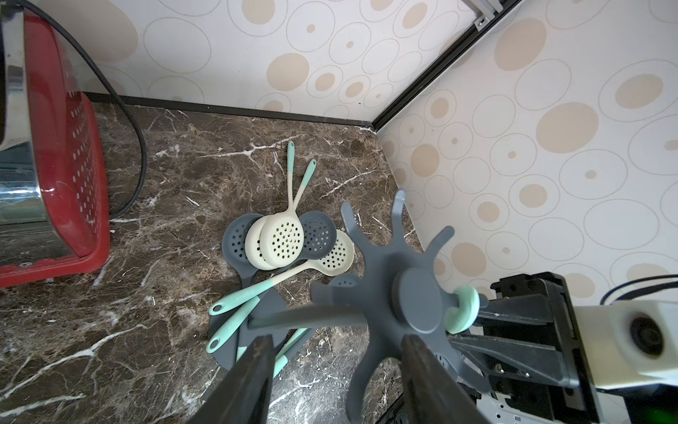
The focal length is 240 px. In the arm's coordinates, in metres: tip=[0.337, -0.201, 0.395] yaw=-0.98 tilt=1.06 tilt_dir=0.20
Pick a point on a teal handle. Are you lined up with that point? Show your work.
Teal handle: pixel (231, 324)
Going straight down, the gripper lands at: (202, 341)
Error right in the image ≈ 0.034 m
Error up in the image ≈ 0.023 m
Image right, in the arm's axes = (cos(yaw), sin(yaw)) = (cos(-0.98), sin(-0.98)) = (0.557, -0.830)
Image up, in the arm's axes = (-sin(yaw), cos(yaw)) = (0.830, 0.557)
Move = error right × image right + error up × image up = 0.034 × (0.557, -0.830) + 0.023 × (0.830, 0.557) = (0.038, -0.015) m
New position = tip + move = (0.337, -0.201) + (0.038, -0.015) = (0.375, -0.216) m
Distance to move = √(0.038² + (-0.015)²) = 0.041 m
Lined up (within 0.02 m)? 0.041 ≥ 0.02, so no
